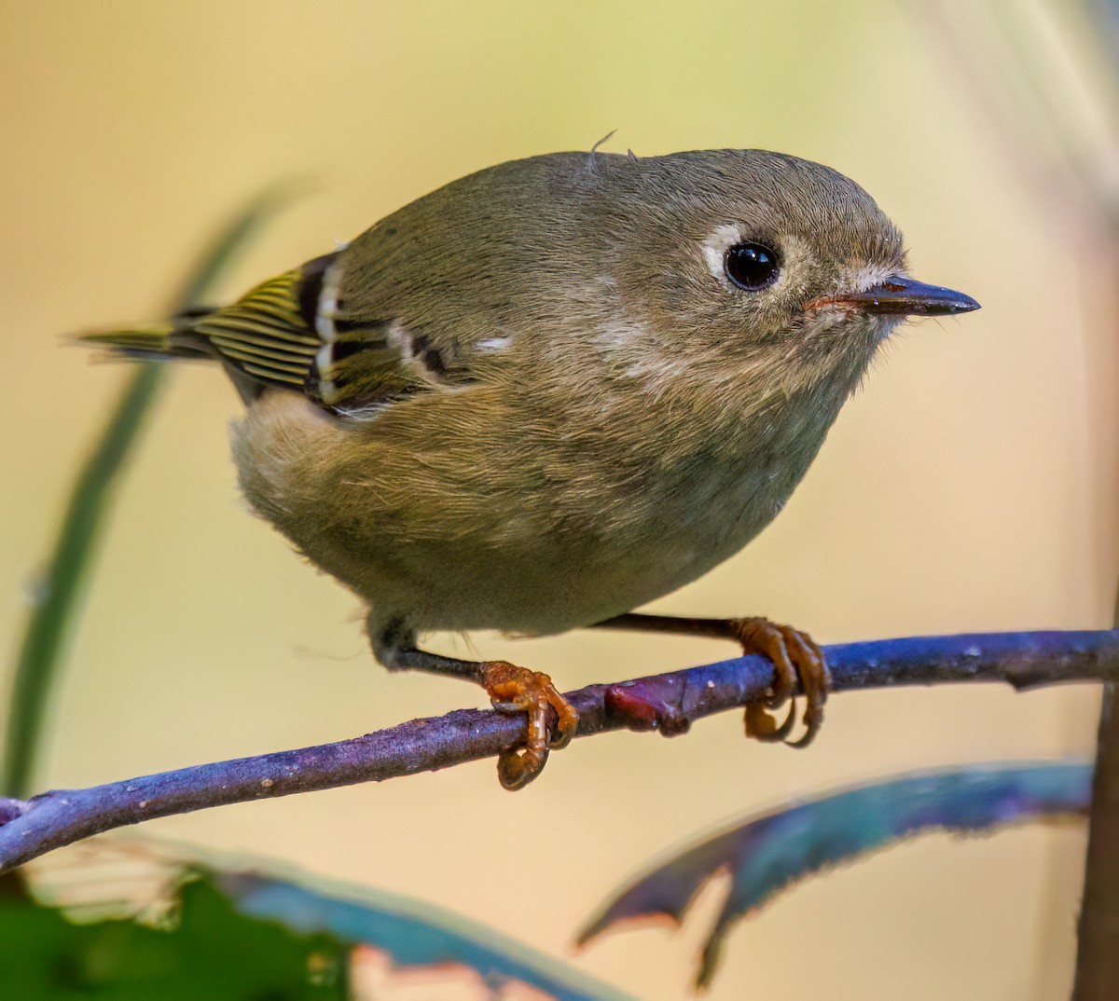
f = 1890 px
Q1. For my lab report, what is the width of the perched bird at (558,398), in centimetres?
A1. That'd be about 5.2 cm.

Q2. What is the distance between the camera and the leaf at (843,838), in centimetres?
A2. The leaf at (843,838) sits about 13.9 cm away.

